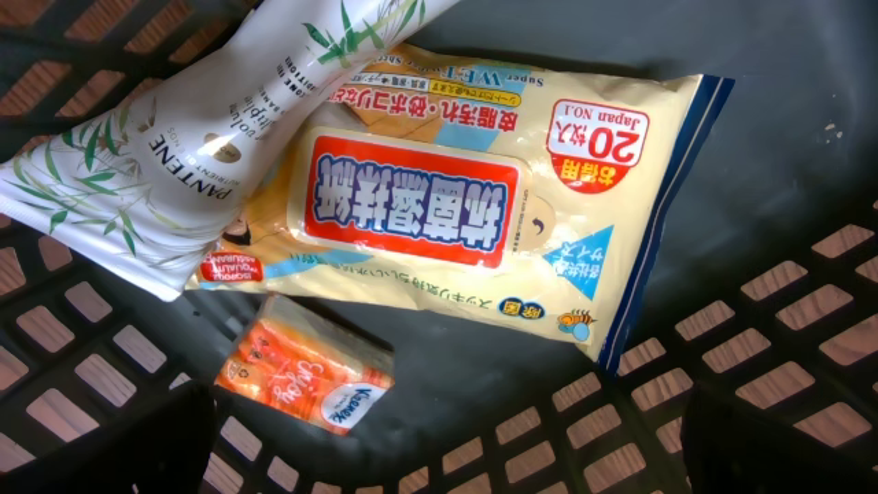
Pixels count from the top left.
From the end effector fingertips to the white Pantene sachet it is 10 cm.
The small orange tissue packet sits 14 cm from the gripper's fingertips.
